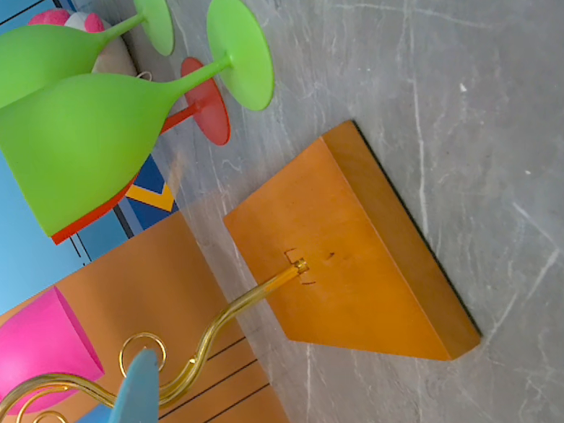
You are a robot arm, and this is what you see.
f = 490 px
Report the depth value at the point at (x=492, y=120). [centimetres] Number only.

21.9

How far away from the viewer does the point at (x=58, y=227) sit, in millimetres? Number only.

276

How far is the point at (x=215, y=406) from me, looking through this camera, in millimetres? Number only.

712

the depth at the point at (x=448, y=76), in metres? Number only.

0.224

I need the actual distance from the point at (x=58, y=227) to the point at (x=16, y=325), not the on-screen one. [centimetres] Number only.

11.7

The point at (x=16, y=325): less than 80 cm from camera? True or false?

true

